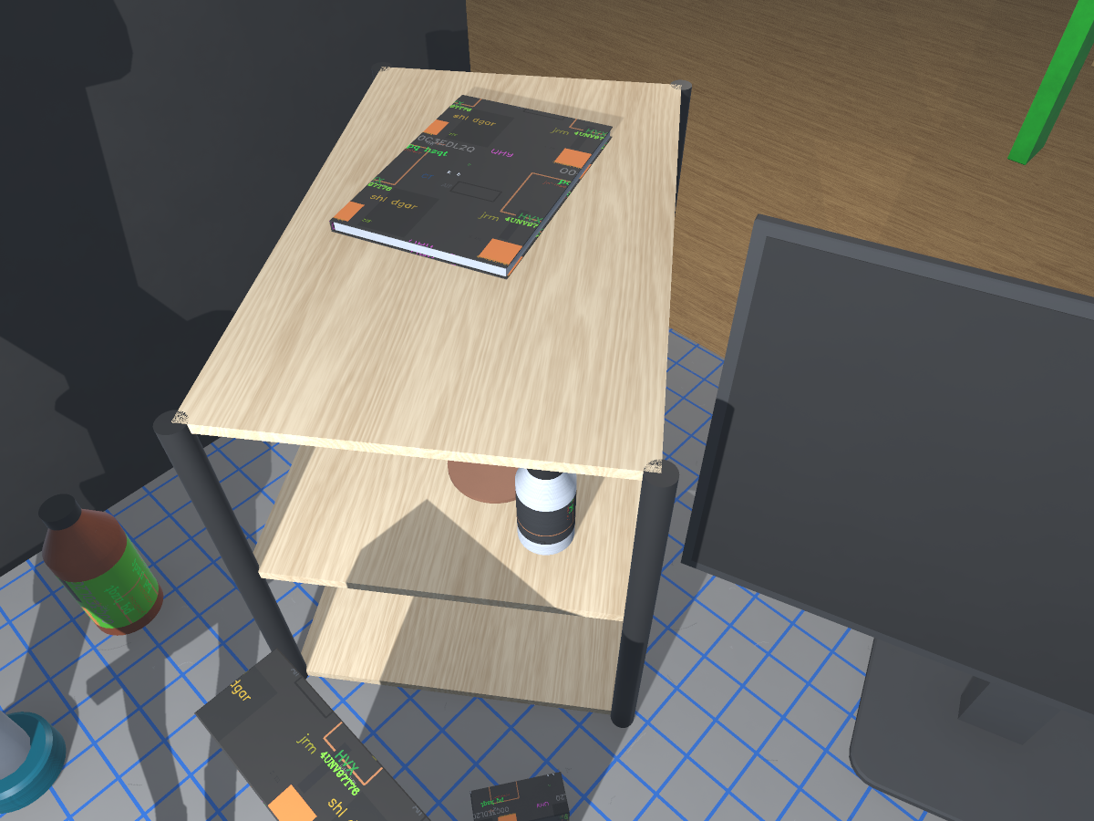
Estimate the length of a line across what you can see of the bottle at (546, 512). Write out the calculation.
True size ≈ 4.5 cm
Edge pixels: (516, 511), (574, 513)
Size in the image = √((574 − 516)² + (513 − 511)²) = 58 px
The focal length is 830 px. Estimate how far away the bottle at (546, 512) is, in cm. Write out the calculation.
Distance = focal length × true size ÷ size in the image = 830 × 4.5 ÷ 58 = 64.4 cm
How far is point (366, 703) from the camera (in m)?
0.774
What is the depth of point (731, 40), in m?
3.259
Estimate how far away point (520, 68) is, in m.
3.096
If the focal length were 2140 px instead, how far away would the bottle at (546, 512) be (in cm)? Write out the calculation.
Distance = focal length × true size ÷ size in the image = 2140 × 4.5 ÷ 58 = 166.0 cm
